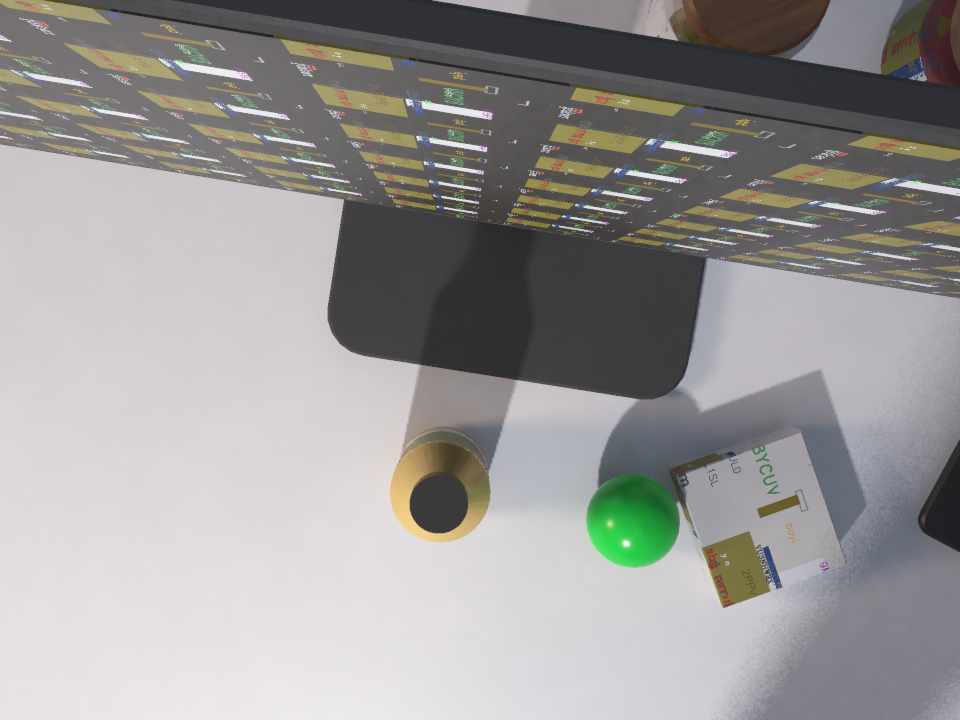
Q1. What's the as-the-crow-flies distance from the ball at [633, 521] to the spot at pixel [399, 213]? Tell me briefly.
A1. Around 22.7 centimeters.

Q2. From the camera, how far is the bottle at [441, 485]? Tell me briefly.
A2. Maybe 57.0 centimeters.

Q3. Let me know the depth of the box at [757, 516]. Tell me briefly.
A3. 66.1 centimeters from the camera.

